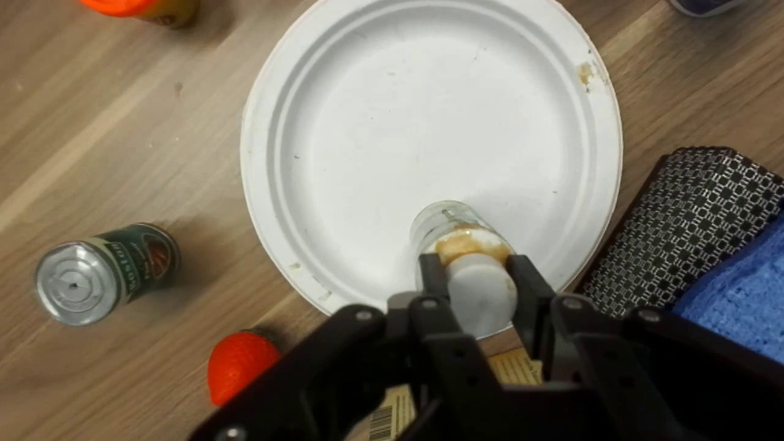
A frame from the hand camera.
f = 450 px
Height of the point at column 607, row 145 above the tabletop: 0.019 m
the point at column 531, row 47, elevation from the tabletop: 0.015 m
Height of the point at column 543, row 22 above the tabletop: 0.023 m
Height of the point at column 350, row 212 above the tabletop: 0.000 m
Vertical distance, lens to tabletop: 0.279 m
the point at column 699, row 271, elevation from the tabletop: 0.063 m
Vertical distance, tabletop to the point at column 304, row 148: 0.000 m
